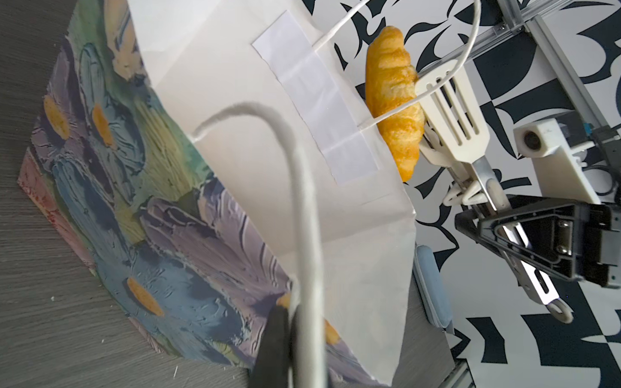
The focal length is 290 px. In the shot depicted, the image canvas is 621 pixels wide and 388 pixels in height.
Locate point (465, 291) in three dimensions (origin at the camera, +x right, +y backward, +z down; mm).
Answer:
(429, -879, 248)

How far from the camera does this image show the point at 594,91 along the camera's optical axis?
0.691 meters

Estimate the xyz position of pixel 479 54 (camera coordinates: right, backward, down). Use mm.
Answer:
(470, -817, -370)

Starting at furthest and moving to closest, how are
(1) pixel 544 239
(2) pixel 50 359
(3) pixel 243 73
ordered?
(1) pixel 544 239 > (2) pixel 50 359 > (3) pixel 243 73

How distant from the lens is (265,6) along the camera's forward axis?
19.0 cm

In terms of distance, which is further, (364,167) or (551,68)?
(551,68)

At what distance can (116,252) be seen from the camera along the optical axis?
0.691 feet

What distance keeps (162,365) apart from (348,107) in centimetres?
30.7

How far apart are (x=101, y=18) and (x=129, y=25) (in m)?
0.020

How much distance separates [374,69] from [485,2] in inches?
24.83

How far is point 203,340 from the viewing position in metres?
0.208

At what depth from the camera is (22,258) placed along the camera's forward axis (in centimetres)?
24.4

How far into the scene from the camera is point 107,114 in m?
0.122

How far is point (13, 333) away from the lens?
231 mm

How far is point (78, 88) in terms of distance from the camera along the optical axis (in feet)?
0.418

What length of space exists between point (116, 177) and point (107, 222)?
6.2 centimetres

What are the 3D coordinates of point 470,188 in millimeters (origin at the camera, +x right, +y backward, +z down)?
(157, -303, -7)

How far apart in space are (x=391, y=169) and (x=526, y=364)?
84.2 centimetres

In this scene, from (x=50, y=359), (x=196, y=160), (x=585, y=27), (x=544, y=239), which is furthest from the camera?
(x=585, y=27)

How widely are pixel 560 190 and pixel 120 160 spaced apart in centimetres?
37.7

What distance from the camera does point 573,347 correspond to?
0.756 metres

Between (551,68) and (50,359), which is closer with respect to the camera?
(50,359)

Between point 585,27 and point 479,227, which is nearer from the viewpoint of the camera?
point 479,227
